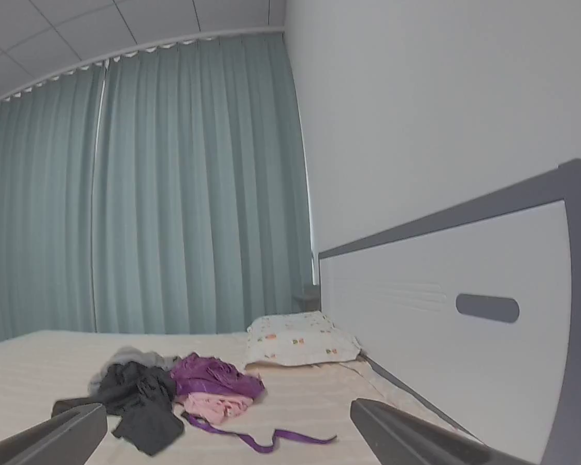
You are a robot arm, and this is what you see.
pixel (171,270) depth - 1.80 m
distance camera to pixel (41,169) - 1.75 m
pixel (156,318) z-depth - 1.72 m
closest to lens, pixel (270,390) or pixel (338,339) - Pixel (270,390)
pixel (253,130) range from camera - 2.05 m
